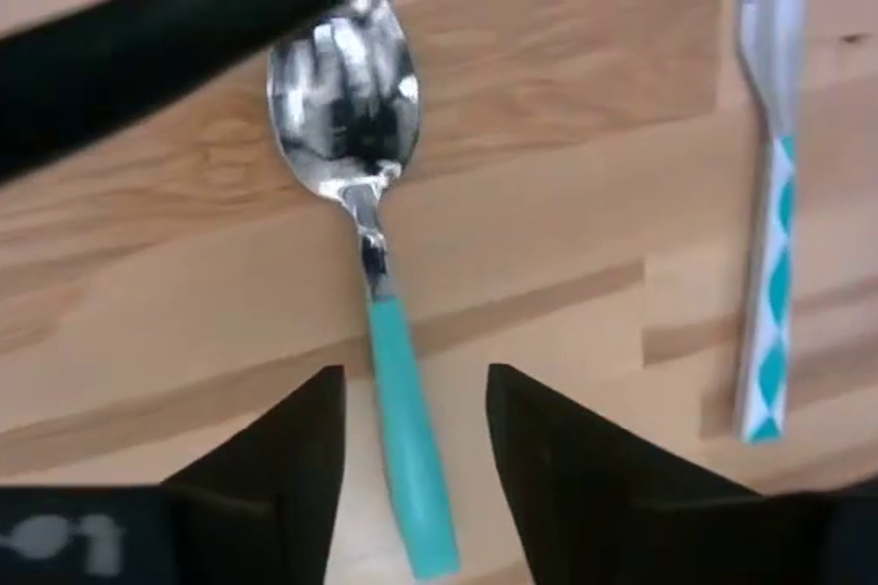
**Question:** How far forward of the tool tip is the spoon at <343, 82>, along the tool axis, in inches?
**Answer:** 1.9 inches in the pointing direction.

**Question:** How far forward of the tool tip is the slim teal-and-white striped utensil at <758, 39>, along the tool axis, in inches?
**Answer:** 3.4 inches in the pointing direction.

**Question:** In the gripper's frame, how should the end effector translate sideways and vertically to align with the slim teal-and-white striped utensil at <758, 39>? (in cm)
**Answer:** It's 11.0 centimetres right and 7.6 centimetres up in the gripper's frame.

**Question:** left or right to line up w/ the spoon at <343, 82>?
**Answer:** Left!

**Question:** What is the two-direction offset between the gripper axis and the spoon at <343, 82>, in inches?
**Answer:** The in-plane displacement from the gripper axis to the spoon at <343, 82> amounts to 0.7 inches left and 2.4 inches up.

